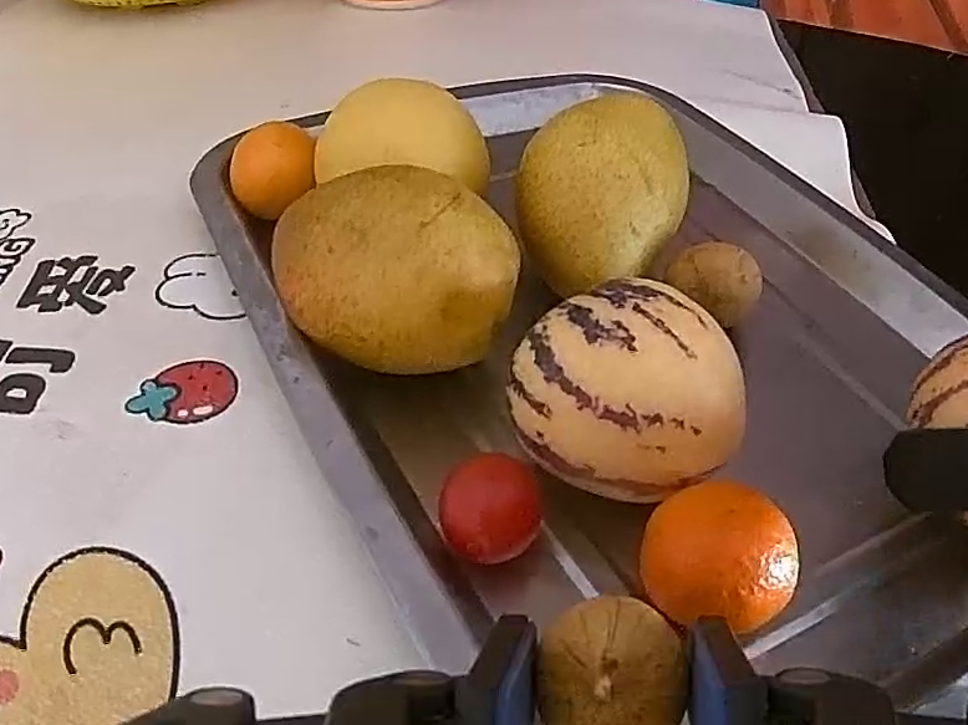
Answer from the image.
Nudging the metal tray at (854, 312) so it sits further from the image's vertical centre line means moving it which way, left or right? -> right
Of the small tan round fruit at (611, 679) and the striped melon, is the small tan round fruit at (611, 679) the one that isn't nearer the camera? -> no
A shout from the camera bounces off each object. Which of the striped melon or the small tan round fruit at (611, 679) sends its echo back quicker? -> the small tan round fruit
